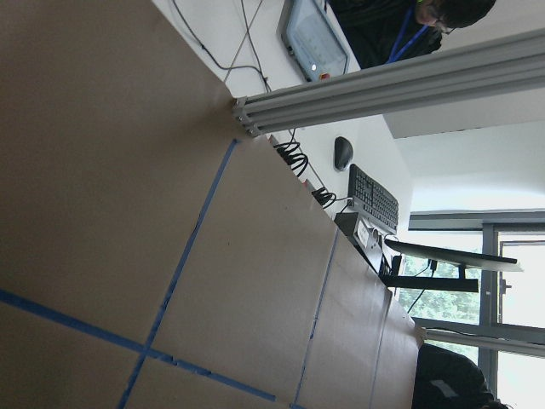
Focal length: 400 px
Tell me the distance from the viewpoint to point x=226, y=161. 0.621 m
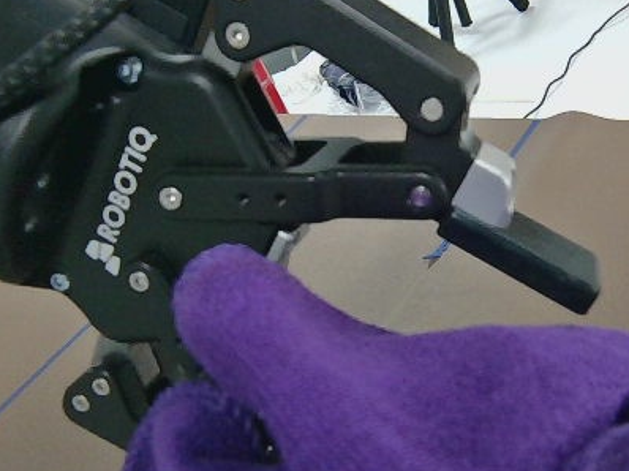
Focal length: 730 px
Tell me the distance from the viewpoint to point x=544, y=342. 0.129 m
